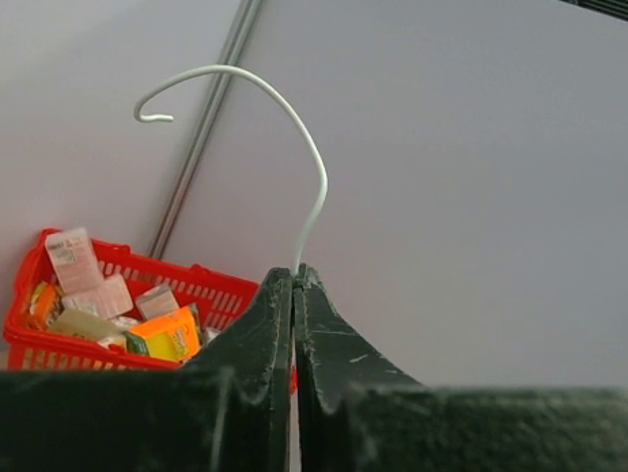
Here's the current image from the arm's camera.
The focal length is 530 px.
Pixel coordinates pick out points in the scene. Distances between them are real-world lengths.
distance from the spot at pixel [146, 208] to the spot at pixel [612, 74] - 89.1 cm
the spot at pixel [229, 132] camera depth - 110.7 cm
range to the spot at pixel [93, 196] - 97.6 cm
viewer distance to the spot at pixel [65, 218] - 95.0 cm
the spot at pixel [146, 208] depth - 112.2 cm
